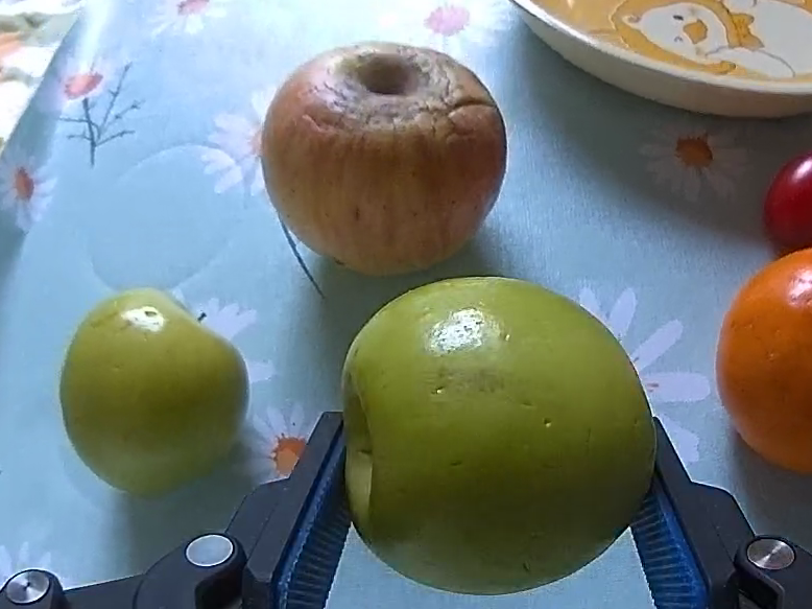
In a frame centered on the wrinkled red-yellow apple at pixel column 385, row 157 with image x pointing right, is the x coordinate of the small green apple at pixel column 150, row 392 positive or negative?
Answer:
negative
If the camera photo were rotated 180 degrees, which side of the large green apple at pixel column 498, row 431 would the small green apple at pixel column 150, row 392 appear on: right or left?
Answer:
right
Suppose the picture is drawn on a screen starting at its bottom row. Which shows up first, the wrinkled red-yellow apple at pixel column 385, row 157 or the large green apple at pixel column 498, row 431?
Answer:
the large green apple
